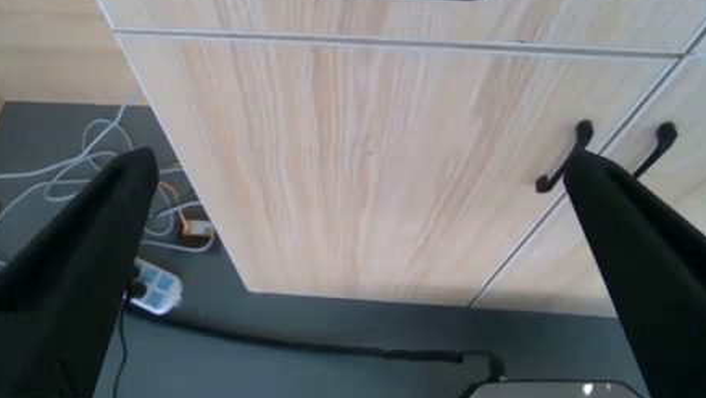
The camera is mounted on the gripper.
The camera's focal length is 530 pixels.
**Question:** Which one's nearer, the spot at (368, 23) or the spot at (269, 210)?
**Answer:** It's the spot at (368, 23).

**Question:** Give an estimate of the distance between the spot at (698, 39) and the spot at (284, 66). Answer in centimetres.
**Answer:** 31 cm or so.

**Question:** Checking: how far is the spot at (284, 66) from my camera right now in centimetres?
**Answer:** It's roughly 43 cm from the lens.

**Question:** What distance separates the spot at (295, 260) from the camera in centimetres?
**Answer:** That's 85 cm.

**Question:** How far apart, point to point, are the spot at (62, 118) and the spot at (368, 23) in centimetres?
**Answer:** Approximately 106 cm.

